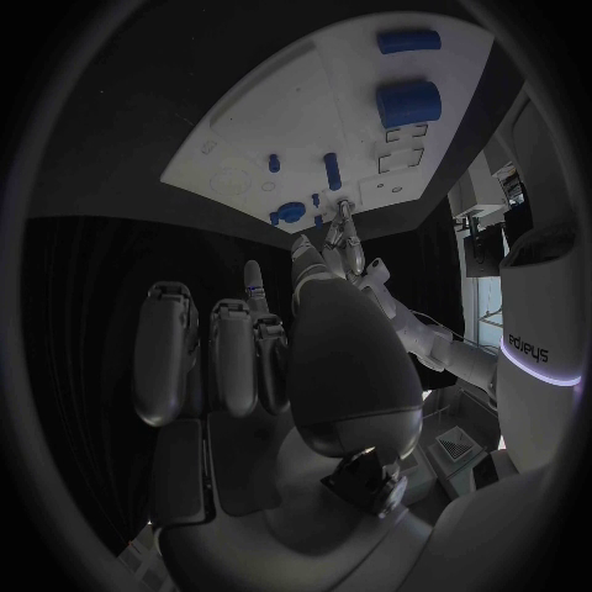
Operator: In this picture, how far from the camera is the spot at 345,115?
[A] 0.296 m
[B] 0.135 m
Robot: B
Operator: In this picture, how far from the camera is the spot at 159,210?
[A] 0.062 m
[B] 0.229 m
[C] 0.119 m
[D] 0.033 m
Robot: B
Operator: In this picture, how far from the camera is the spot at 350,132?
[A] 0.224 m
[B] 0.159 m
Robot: B
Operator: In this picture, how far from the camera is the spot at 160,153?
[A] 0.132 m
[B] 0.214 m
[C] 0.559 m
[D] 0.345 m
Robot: A
